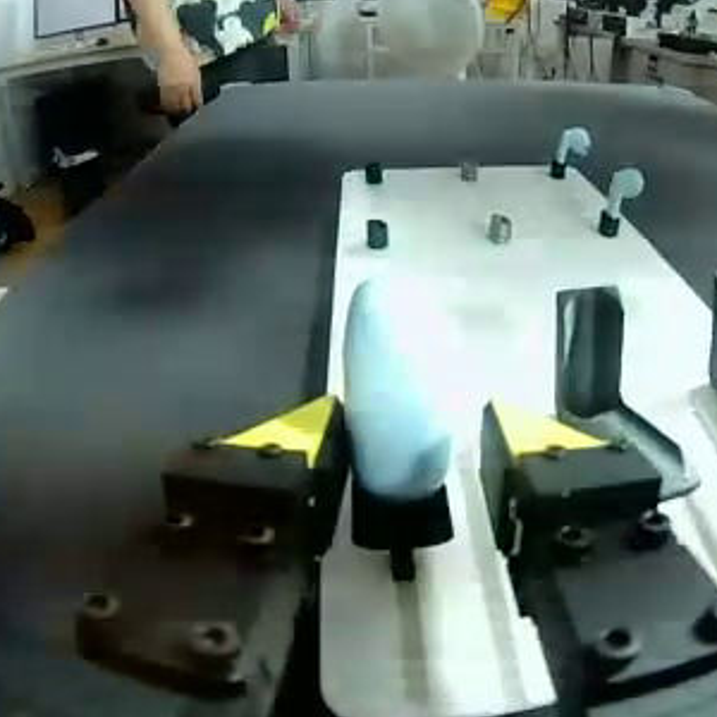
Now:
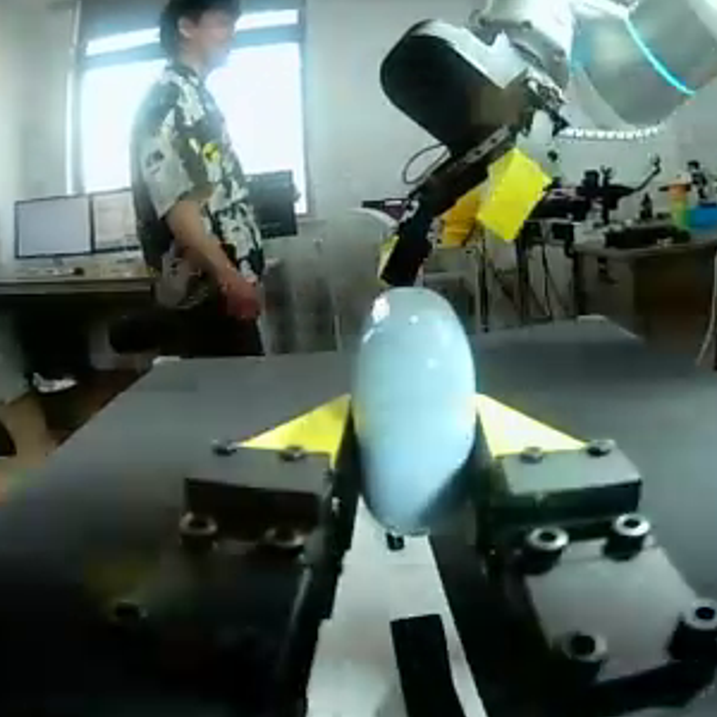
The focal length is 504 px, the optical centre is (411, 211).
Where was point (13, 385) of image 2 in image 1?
[32, 168]
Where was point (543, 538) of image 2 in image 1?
on the gripper
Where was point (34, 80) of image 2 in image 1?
out of view
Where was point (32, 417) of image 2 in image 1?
[50, 199]
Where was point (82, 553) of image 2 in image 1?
[199, 268]
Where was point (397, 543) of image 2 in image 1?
[612, 229]
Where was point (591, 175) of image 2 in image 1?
out of view
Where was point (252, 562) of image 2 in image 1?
on the gripper
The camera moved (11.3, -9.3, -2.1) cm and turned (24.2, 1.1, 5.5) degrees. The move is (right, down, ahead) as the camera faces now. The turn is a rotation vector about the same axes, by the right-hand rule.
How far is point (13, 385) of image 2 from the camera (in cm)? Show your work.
In image 1: (32, 168)
Lens distortion: too large to triangulate
Estimated depth ≈ 202.1 cm
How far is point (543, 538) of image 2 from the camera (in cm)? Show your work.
In image 1: it moves with the camera, so can't triangulate
Estimated depth ≈ 6.0 cm
